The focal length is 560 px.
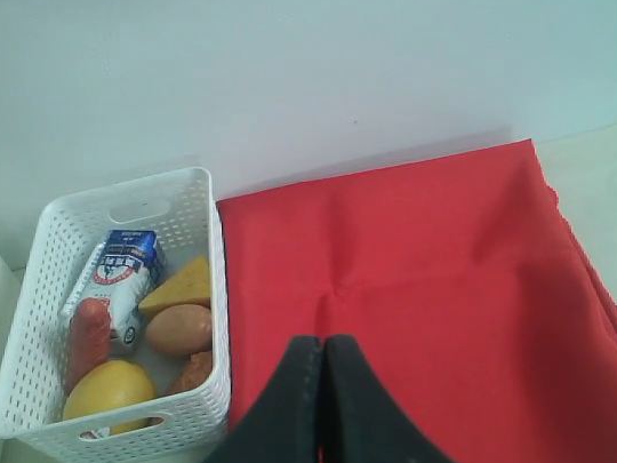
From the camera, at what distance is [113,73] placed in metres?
0.433

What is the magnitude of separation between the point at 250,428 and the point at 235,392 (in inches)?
13.11

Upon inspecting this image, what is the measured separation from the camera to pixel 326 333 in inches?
17.28

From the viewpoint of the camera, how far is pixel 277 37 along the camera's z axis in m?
0.431

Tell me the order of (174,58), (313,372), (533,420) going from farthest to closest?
(174,58)
(533,420)
(313,372)

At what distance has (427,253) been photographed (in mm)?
475

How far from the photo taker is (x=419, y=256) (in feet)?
1.555

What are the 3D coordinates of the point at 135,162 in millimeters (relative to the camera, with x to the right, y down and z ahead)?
(-152, -60, 499)

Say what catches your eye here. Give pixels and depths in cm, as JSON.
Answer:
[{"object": "blue-and-white carton", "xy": [119, 282], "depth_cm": 46.4}, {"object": "white basket", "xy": [184, 424], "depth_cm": 37.8}]

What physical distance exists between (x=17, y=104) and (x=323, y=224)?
262 mm

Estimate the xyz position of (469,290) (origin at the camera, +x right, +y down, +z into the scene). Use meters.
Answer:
(0.128, 0.047, 0.450)

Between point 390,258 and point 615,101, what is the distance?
27.7 centimetres

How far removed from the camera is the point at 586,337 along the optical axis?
39.0cm

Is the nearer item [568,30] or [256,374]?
[256,374]

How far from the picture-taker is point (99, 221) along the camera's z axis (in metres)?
0.507

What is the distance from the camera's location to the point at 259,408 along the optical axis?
87 millimetres

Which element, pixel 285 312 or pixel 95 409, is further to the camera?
pixel 285 312

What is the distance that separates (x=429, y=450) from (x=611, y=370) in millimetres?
350
